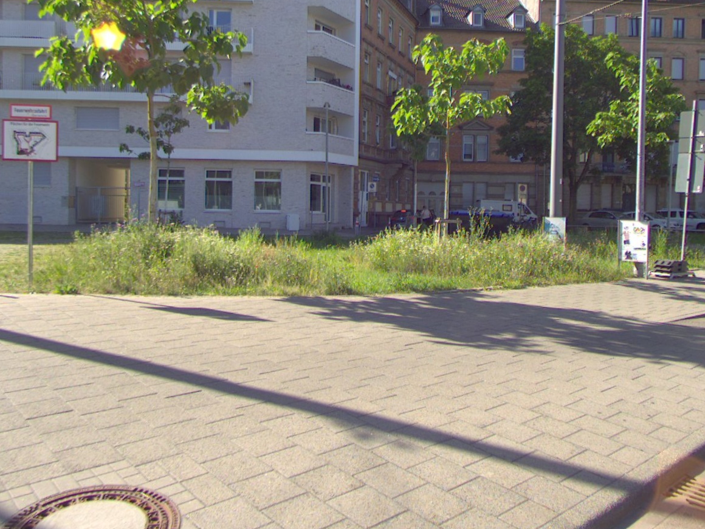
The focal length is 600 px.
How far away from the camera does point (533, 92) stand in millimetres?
32574

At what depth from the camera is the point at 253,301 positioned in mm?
8101

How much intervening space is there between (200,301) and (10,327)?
240 cm

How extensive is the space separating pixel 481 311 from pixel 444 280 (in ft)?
7.67

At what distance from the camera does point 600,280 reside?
40.0ft

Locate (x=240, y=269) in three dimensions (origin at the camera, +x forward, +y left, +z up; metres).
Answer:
(10.21, 1.91, -0.08)

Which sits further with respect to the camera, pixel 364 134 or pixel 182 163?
pixel 364 134

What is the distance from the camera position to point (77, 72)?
33.6 ft

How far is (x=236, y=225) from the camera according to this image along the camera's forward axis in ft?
113

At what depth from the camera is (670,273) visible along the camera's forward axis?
14.2 metres

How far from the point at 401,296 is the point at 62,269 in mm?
5354

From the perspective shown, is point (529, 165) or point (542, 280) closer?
point (542, 280)

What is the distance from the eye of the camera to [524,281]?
11.2 m

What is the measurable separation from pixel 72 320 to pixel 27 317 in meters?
0.58

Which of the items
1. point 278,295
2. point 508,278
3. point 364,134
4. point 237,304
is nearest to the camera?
point 237,304

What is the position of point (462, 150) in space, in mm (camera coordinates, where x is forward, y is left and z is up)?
(49517, -9039, 9080)

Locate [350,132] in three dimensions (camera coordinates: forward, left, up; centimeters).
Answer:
(3669, 11, 784)

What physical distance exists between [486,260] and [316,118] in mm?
28268

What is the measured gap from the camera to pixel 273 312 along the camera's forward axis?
7499 millimetres

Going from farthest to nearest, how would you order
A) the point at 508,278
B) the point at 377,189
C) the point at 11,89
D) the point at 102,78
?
the point at 377,189
the point at 11,89
the point at 508,278
the point at 102,78

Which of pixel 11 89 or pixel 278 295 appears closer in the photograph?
pixel 278 295

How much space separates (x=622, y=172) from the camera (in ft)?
163

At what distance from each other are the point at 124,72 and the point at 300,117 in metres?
25.0
